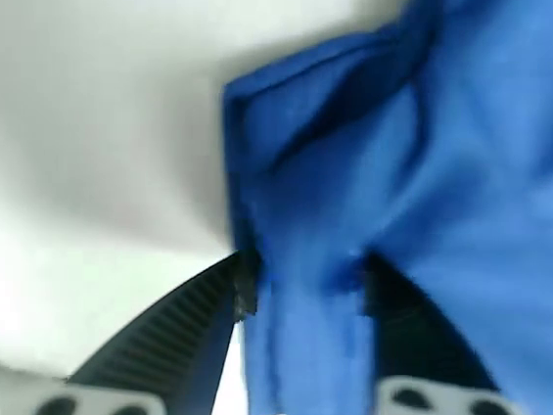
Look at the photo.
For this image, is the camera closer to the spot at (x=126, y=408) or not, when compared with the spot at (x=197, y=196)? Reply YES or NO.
YES
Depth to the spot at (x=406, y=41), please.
~9.4 cm
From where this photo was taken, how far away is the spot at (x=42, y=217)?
~11.7 cm
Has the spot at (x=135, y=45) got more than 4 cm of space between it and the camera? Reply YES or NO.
YES
